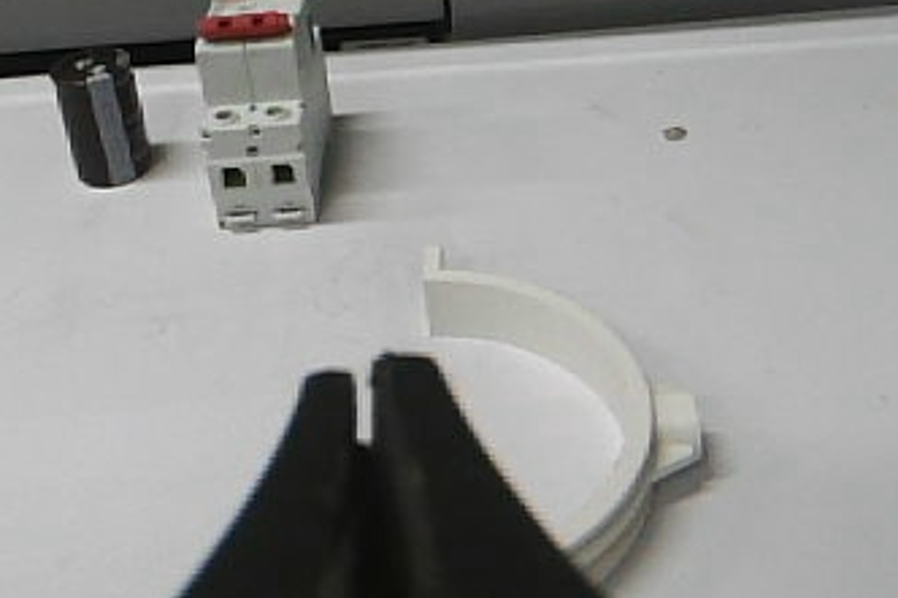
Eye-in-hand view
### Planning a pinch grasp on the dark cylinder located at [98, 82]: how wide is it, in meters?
The dark cylinder located at [98, 82]: about 0.028 m.

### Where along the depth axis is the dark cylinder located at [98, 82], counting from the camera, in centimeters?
The camera is 48.8 cm from the dark cylinder located at [98, 82].

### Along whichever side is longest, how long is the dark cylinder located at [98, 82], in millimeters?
close to 50 mm

